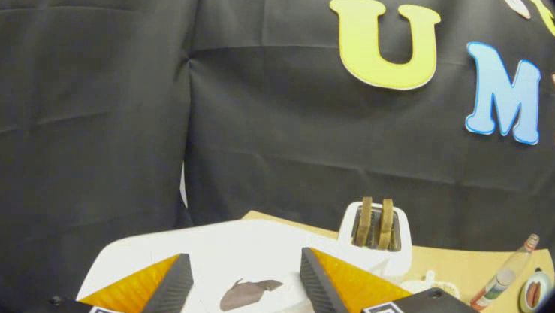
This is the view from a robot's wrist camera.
[request] Looking at this photo, what's the depth of the spot at (158, 190)? Answer in centimetres. Use a full sentence.
[reply] Along the camera's viewing axis, the spot at (158, 190) is 85.2 cm out.
[request] Camera-to-spot at (153, 299) range? Answer in centimetres. Use a full sentence.
[reply] In camera coordinates, the spot at (153, 299) has a depth of 8.3 cm.
[request] If I'm looking through this camera, how far away is the spot at (44, 163)? Answer in centimetres. Use a full sentence.
[reply] The camera sees the spot at (44, 163) at a depth of 44.7 cm.
[request] what is distance between the spot at (441, 99) and the spot at (405, 247)
Answer in centimetres. Use a full sentence.
[reply] distance from the spot at (441, 99) to the spot at (405, 247) is roughly 52.3 cm
[request] The spot at (405, 247) and the spot at (441, 99): which of them is farther from the lens? Use a full sentence.
[reply] Of the pair the spot at (405, 247) and the spot at (441, 99), the one farther out is the spot at (441, 99).
[request] Depth reading at the spot at (168, 303)? Answer in centimetres. Use a full sentence.
[reply] The spot at (168, 303) lies at roughly 8.9 cm from the camera.
[request] Tell me the distance from the viewpoint to the spot at (94, 186). Answer in centimetres. Use a full sentence.
[reply] Along the camera's viewing axis, the spot at (94, 186) is 61.2 cm out.
